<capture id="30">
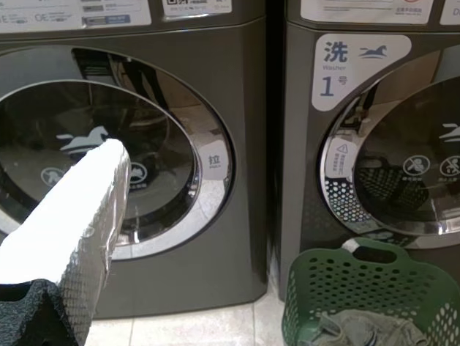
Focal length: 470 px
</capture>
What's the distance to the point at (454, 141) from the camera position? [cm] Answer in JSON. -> {"estimate_cm": 87.7}
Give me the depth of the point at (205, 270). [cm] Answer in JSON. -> {"estimate_cm": 119.9}
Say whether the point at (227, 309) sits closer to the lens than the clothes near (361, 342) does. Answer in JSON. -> {"estimate": false}
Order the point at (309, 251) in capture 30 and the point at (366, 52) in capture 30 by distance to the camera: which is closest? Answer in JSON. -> {"estimate": "point at (366, 52) in capture 30"}
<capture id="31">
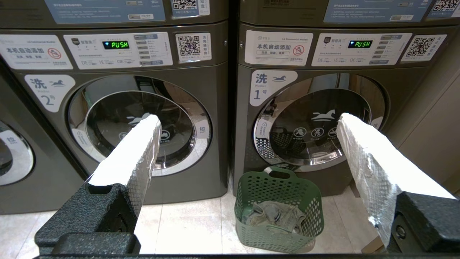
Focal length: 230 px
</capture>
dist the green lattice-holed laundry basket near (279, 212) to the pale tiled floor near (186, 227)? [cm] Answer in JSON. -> {"estimate_cm": 49.3}
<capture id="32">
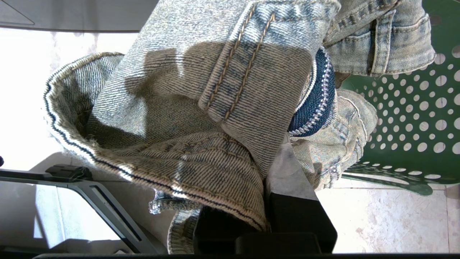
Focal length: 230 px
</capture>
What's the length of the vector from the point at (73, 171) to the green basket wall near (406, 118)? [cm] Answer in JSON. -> {"estimate_cm": 69.6}
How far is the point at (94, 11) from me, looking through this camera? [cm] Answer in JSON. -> {"estimate_cm": 51.3}
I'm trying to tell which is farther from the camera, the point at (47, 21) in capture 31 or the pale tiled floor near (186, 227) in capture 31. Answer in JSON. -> {"estimate": "pale tiled floor near (186, 227) in capture 31"}
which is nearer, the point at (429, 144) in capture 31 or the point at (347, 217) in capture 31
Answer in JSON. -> {"estimate": "point at (429, 144) in capture 31"}
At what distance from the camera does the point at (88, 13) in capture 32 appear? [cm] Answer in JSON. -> {"estimate_cm": 51.8}
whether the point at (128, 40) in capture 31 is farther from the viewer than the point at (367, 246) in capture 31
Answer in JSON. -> {"estimate": false}
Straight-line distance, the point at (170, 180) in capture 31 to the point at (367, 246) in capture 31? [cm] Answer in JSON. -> {"estimate_cm": 102.7}
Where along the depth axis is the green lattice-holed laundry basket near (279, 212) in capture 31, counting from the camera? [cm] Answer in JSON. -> {"estimate_cm": 119.8}
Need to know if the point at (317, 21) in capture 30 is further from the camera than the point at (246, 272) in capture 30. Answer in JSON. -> {"estimate": false}
